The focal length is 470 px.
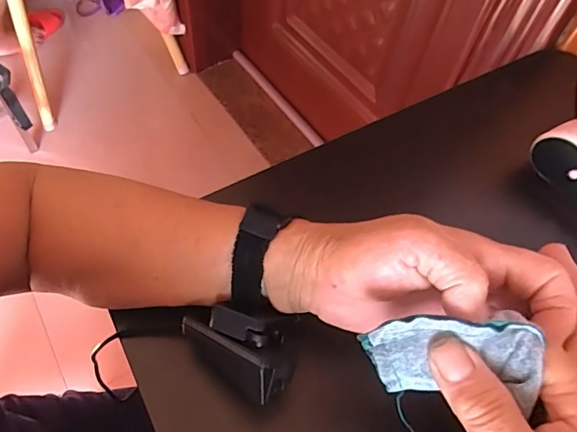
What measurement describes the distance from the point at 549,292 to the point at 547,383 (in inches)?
1.82

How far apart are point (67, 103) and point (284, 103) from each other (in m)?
0.953

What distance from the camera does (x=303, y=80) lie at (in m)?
1.435

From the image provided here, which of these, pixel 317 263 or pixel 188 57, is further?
pixel 188 57

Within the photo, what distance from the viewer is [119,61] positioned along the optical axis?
1811 mm

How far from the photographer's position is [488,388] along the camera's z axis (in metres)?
0.218

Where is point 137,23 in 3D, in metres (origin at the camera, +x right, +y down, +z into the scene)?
(-0.583, -0.740, 1.720)

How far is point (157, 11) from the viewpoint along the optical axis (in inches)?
52.77

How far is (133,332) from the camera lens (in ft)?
1.068

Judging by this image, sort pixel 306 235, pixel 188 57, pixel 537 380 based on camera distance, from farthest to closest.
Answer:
1. pixel 188 57
2. pixel 306 235
3. pixel 537 380

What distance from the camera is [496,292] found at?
10.36 inches

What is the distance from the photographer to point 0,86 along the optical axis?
3.524 ft

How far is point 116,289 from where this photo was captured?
301mm

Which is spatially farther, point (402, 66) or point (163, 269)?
point (402, 66)

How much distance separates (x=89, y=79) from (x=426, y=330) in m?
1.929

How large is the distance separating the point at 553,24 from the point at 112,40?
165.8 cm

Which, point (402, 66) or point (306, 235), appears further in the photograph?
point (402, 66)

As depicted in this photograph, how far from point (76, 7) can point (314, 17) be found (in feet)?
3.602

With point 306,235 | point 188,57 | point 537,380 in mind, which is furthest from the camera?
point 188,57

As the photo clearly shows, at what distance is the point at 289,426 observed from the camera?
0.339 m

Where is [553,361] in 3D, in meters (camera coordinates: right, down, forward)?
(0.109, 0.061, 0.223)

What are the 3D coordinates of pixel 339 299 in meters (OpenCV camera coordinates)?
(0.026, 0.045, 0.268)

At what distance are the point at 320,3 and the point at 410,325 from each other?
3.320ft
